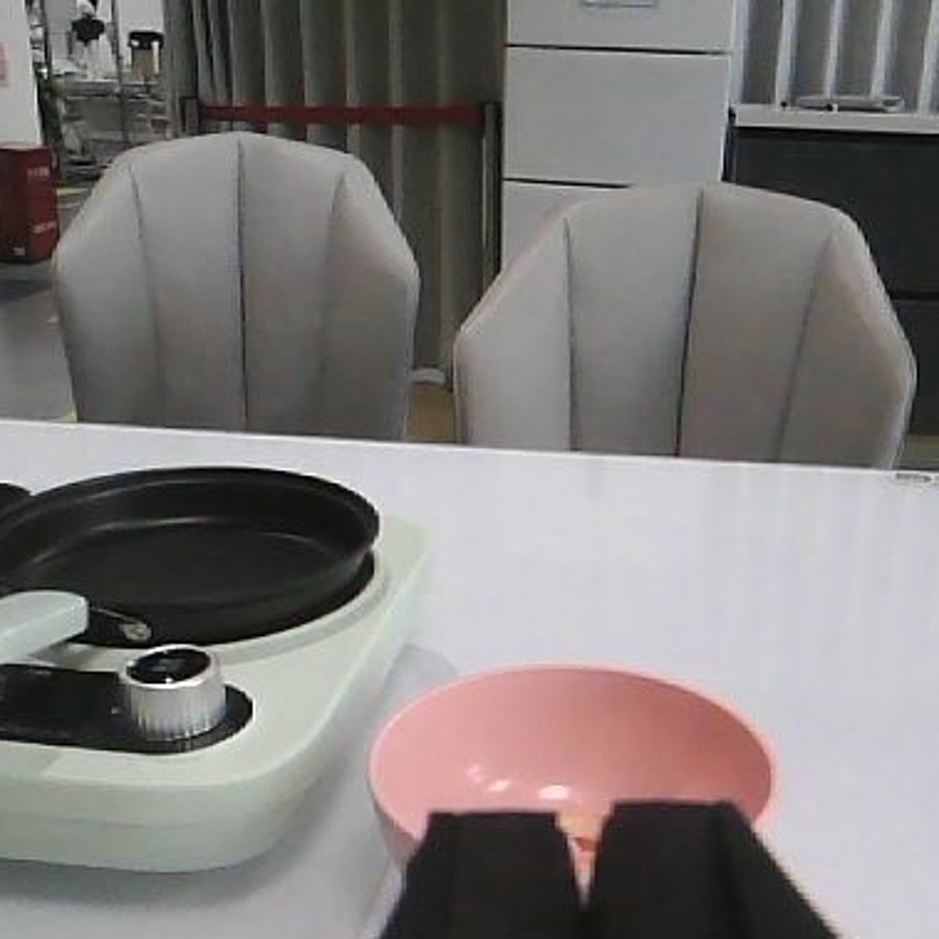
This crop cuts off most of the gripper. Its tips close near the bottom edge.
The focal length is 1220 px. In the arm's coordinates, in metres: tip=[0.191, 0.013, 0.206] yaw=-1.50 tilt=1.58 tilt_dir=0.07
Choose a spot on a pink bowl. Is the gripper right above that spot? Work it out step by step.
Pink bowl: pixel (571, 742)
Going straight down, the gripper lands at: (587, 901)
Offset right in the image ~ -0.001 m
Offset up in the image ~ 0.294 m
Image right, in the arm's axes = (cos(yaw), sin(yaw)) = (cos(-1.50), sin(-1.50)) = (0.071, -0.997)
Image up, in the arm's axes = (-sin(yaw), cos(yaw)) = (0.997, 0.071)
Move = offset right * image right + offset up * image up = -0.001 * (0.071, -0.997) + 0.294 * (0.997, 0.071) = (0.293, 0.022) m
Target = tip + move = (0.191, 0.013) + (0.293, 0.022) = (0.484, 0.035) m
Distance to move = sqrt(0.293**2 + 0.022**2) = 0.294 m
Lined up (within 0.02 m)? 0.294 >= 0.02, so no
